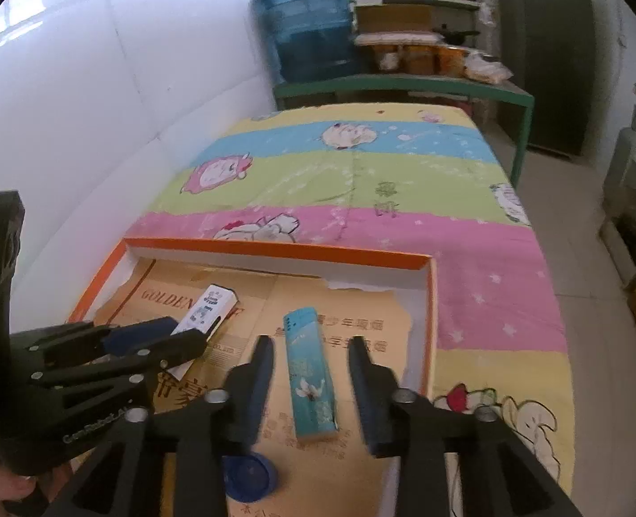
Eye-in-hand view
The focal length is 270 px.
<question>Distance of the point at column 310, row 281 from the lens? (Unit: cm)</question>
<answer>about 20.2 cm</answer>
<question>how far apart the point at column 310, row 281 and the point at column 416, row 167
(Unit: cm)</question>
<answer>about 19.9 cm</answer>
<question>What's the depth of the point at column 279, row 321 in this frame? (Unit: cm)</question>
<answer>about 18.2 cm</answer>
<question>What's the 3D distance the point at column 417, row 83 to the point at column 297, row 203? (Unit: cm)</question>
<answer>about 64.1 cm</answer>
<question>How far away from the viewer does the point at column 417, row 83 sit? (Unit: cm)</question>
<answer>about 62.9 cm</answer>
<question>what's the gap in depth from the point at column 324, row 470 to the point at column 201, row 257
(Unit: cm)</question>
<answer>about 11.5 cm</answer>
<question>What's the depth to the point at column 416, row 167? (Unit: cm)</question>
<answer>about 29.7 cm</answer>
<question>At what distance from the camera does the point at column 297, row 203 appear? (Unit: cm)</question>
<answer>about 27.9 cm</answer>
